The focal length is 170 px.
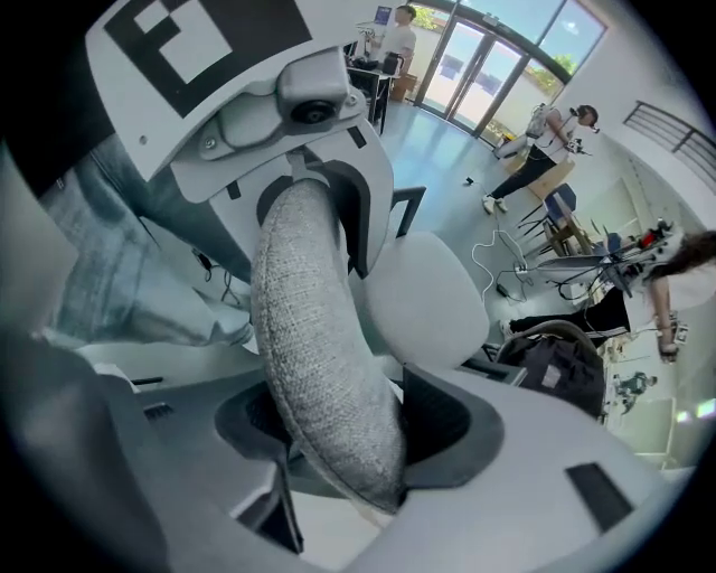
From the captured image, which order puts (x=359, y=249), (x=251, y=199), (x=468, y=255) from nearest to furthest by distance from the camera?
(x=251, y=199) → (x=359, y=249) → (x=468, y=255)

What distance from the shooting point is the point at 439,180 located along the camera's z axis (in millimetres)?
1515

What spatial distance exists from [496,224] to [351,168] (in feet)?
6.73

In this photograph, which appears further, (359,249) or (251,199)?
(359,249)

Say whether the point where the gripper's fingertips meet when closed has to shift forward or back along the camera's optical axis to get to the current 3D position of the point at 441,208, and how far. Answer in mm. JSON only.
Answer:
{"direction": "forward", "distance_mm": 1222}

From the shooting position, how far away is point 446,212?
1326 millimetres

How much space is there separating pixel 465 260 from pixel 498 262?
0.42 meters

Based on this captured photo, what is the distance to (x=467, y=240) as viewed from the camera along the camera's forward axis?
4.073 ft

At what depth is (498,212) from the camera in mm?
1554

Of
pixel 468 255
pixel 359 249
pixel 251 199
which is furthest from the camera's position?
pixel 468 255

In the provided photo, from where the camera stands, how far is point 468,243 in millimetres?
1229

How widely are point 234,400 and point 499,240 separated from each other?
6.538 feet

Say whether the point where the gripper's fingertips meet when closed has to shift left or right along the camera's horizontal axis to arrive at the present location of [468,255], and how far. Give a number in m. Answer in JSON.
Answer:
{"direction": "right", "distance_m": 0.855}

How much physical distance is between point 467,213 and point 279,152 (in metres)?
1.80

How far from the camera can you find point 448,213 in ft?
4.35

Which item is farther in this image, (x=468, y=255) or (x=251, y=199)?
(x=468, y=255)

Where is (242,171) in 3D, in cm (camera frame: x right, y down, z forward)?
(-6.7, -6.2, 7.3)

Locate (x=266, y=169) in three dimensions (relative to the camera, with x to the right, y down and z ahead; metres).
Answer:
(-0.055, -0.066, 0.080)

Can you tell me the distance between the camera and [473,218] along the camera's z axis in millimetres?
1379

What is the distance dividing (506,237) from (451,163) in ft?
3.83

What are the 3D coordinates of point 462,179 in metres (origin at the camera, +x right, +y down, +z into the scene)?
(1.225, -1.219, 1.639)

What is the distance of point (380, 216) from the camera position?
0.12m

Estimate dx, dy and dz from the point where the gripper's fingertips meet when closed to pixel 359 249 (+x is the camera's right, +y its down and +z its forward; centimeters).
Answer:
(0.7, -7.7, 1.6)

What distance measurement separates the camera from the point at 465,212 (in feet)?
4.57

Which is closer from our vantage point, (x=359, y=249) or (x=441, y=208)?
(x=359, y=249)

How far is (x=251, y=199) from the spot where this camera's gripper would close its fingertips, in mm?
121

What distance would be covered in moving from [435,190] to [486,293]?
41.46 inches
